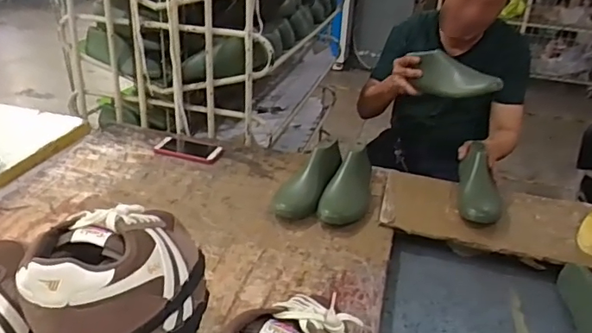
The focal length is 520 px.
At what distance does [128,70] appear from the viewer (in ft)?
4.510

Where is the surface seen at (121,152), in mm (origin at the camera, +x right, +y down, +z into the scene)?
(-420, -34, 1258)

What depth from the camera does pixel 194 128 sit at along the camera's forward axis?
1620 millimetres

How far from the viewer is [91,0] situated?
4.374 ft

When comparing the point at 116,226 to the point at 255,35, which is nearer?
the point at 116,226

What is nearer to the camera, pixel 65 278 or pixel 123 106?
pixel 65 278

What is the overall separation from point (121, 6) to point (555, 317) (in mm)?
1206

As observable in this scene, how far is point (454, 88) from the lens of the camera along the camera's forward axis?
1.200m

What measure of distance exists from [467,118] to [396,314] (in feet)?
2.759

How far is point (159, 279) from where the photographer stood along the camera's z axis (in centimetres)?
54.1

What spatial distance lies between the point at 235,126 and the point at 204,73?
13.10 inches

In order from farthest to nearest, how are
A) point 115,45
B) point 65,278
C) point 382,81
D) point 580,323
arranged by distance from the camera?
point 382,81
point 115,45
point 580,323
point 65,278

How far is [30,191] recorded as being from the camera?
1.080 metres

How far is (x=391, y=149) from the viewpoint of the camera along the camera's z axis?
1688 mm

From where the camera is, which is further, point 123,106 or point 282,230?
point 123,106

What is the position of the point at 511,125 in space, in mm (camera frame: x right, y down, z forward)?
(607, -116, 1475)

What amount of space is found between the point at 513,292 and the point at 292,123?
4.282 feet

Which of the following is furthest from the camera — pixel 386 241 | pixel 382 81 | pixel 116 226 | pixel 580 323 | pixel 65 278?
pixel 382 81

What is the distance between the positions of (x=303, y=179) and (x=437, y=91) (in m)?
0.420

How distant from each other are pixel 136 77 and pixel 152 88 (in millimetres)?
48

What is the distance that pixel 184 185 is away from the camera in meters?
1.146

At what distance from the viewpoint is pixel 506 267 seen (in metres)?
1.016

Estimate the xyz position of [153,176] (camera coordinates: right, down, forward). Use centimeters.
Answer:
(-32.1, 2.2, 117.5)
